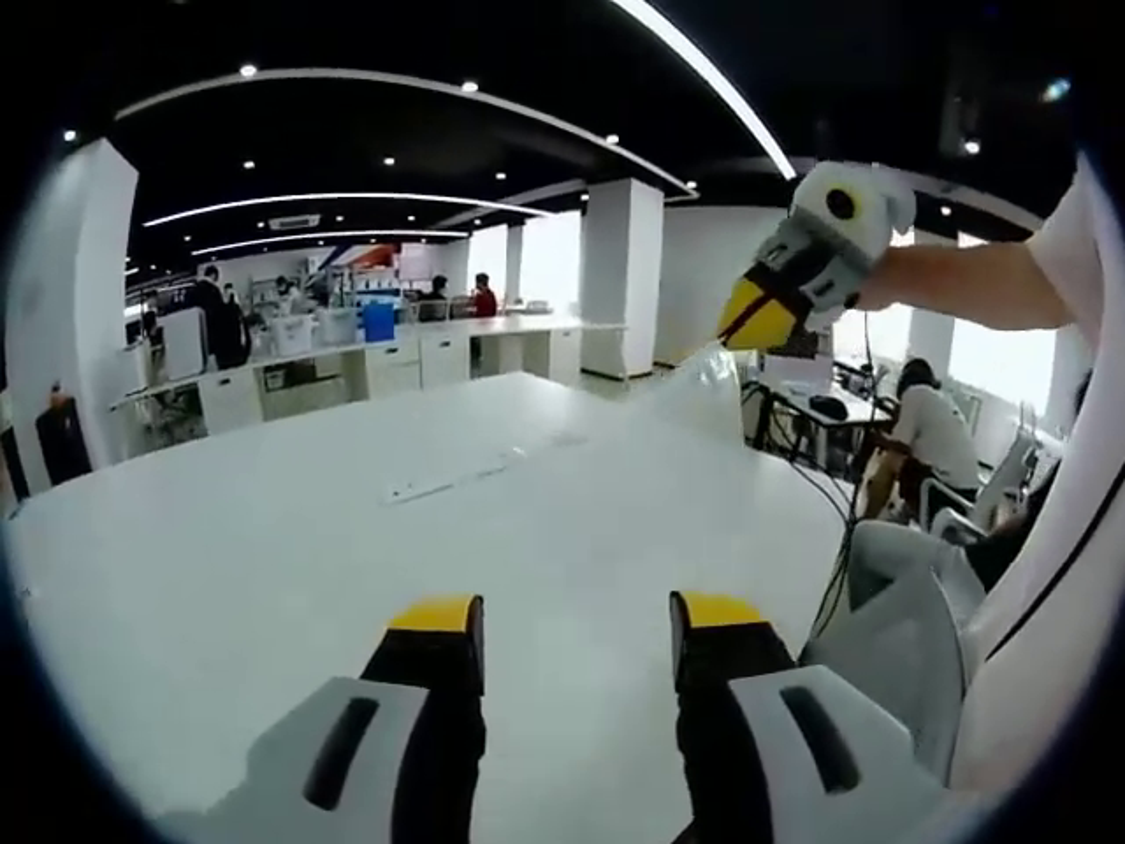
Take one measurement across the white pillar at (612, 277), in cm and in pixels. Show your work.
Physical size ≈ 98.4 cm
Endpoints: (581, 276), (659, 280)
Size in pixels = √((659 - 581)² + (280 - 276)²) = 78 px
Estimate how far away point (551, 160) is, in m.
3.681
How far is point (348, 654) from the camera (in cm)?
27.0
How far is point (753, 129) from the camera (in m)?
1.938
